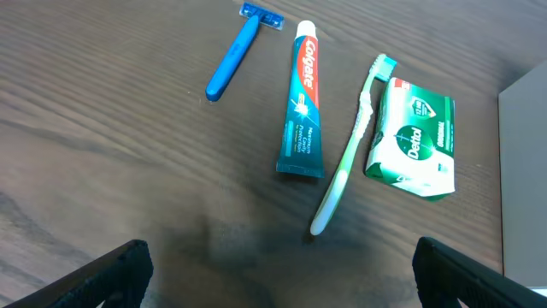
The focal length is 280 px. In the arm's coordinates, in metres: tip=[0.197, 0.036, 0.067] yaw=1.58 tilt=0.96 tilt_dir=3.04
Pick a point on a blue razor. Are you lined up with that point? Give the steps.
Blue razor: at (259, 15)
Where the gripper would land if lowered straight down: (250, 274)
Offset right in the image ≈ -0.005 m (measured in the arm's xy plane; from this camera angle, the point appears right of the landing spot)
Offset up in the image ≈ 0.218 m
Image right, in the arm's axes = (cos(yaw), sin(yaw)) = (cos(1.58), sin(1.58)) = (-0.009, 1.000)
Image up, in the arm's axes = (-sin(yaw), cos(yaw)) = (-1.000, -0.009)
Move = offset right · image right + offset up · image up = -0.005 · (-0.009, 1.000) + 0.218 · (-1.000, -0.009) = (-0.218, -0.007) m
Goal = tip + move = (0.197, 0.036) + (-0.218, -0.007) = (-0.021, 0.029) m
Length of the move = √((-0.218)² + (-0.007)²) = 0.218 m
Lined up (within 0.02 m)? 0.218 ≥ 0.02, so no
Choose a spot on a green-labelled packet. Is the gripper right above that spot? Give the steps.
Green-labelled packet: at (411, 156)
Where the gripper would land if lowered straight down: (250, 274)
Offset right in the image ≈ 0.103 m
Offset up in the image ≈ 0.073 m
Image right, in the arm's axes = (cos(yaw), sin(yaw)) = (cos(1.58), sin(1.58)) = (-0.009, 1.000)
Image up, in the arm's axes = (-sin(yaw), cos(yaw)) = (-1.000, -0.009)
Move = offset right · image right + offset up · image up = 0.103 · (-0.009, 1.000) + 0.073 · (-1.000, -0.009) = (-0.074, 0.102) m
Goal = tip + move = (0.197, 0.036) + (-0.074, 0.102) = (0.123, 0.138) m
Length of the move = √((-0.074)² + 0.102²) = 0.126 m
Lined up (within 0.02 m)? 0.126 ≥ 0.02, so no
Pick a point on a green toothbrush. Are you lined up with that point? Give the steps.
Green toothbrush: at (385, 63)
Where the gripper would land if lowered straight down: (250, 274)
Offset right in the image ≈ 0.113 m
Offset up in the image ≈ 0.180 m
Image right, in the arm's axes = (cos(yaw), sin(yaw)) = (cos(1.58), sin(1.58)) = (-0.009, 1.000)
Image up, in the arm's axes = (-sin(yaw), cos(yaw)) = (-1.000, -0.009)
Move = offset right · image right + offset up · image up = 0.113 · (-0.009, 1.000) + 0.180 · (-1.000, -0.009) = (-0.181, 0.111) m
Goal = tip + move = (0.197, 0.036) + (-0.181, 0.111) = (0.016, 0.147) m
Length of the move = √((-0.181)² + 0.111²) = 0.212 m
Lined up (within 0.02 m)? 0.212 ≥ 0.02, so no
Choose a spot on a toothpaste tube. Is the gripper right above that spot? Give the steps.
Toothpaste tube: at (301, 157)
Where the gripper would land if lowered straight down: (250, 274)
Offset right in the image ≈ 0.031 m
Offset up in the image ≈ 0.075 m
Image right, in the arm's axes = (cos(yaw), sin(yaw)) = (cos(1.58), sin(1.58)) = (-0.009, 1.000)
Image up, in the arm's axes = (-sin(yaw), cos(yaw)) = (-1.000, -0.009)
Move = offset right · image right + offset up · image up = 0.031 · (-0.009, 1.000) + 0.075 · (-1.000, -0.009) = (-0.075, 0.030) m
Goal = tip + move = (0.197, 0.036) + (-0.075, 0.030) = (0.122, 0.066) m
Length of the move = √((-0.075)² + 0.030²) = 0.081 m
Lined up (within 0.02 m)? 0.081 ≥ 0.02, so no
